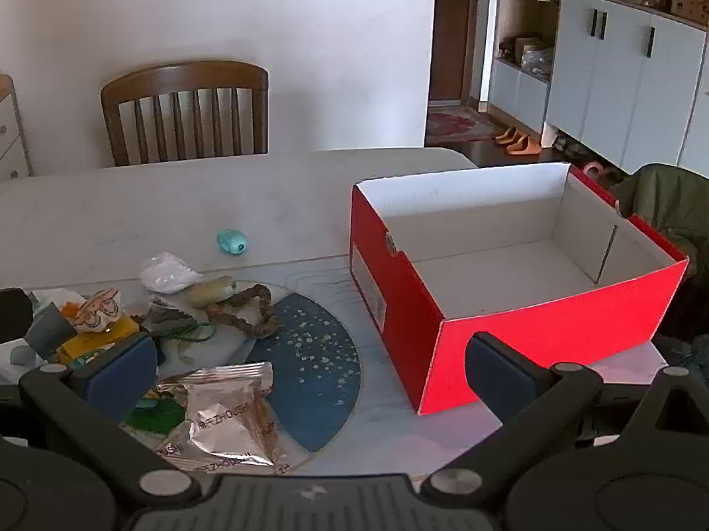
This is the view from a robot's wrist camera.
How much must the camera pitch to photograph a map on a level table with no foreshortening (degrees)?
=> 53°
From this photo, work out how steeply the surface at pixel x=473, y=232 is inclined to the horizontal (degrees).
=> 85°
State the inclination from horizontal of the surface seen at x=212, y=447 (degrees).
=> 45°
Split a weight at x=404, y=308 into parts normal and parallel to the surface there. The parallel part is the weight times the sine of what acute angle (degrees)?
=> 89°
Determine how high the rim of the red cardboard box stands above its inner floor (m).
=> 0.107 m
